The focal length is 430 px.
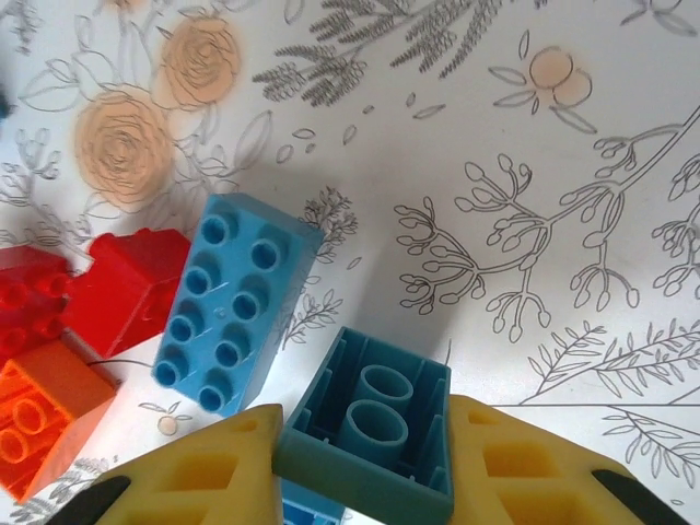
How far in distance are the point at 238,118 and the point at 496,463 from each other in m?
0.118

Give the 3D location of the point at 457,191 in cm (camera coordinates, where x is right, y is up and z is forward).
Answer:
(3.0, 2.0, 12.3)

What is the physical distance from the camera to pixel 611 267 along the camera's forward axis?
0.118 meters

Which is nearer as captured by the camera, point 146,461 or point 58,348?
point 146,461

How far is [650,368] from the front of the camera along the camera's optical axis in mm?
120

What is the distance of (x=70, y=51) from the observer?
0.144 meters

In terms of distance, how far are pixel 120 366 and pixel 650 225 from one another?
18.3 cm

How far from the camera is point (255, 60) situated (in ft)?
0.427

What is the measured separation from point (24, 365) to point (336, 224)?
117 mm

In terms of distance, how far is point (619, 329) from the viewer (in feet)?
0.393

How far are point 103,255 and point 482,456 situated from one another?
10.9 cm

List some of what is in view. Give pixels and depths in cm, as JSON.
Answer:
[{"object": "small light blue brick", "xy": [378, 411], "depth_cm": 9.1}, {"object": "eight-stud light blue brick", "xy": [235, 307], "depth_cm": 12.0}]

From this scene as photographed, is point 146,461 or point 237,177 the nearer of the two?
point 146,461

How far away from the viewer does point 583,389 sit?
12.5 cm

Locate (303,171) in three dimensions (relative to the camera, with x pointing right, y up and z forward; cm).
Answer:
(-1.5, 2.8, 13.3)

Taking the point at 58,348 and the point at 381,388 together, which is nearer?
the point at 381,388

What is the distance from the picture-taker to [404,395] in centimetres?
10.2

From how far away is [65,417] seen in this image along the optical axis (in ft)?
0.489
